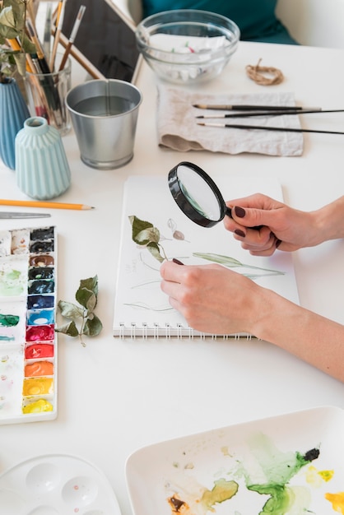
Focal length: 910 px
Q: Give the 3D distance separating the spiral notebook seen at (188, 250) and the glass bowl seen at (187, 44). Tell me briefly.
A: It's about 51.2 centimeters.
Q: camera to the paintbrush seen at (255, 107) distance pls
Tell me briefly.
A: It's about 138.6 centimeters away.
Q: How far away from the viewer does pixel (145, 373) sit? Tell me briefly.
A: Its depth is about 103.0 centimeters.
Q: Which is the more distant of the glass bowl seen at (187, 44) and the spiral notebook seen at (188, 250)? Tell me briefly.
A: Probably the glass bowl.
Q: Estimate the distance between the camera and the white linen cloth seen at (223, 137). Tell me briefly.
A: That's 134.0 centimeters.
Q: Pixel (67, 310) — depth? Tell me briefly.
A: I'd estimate 107.3 centimeters.
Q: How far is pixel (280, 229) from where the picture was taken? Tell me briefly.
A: I'd say 112.8 centimeters.
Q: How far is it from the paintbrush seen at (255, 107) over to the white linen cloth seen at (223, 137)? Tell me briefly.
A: Roughly 8.7 centimeters.
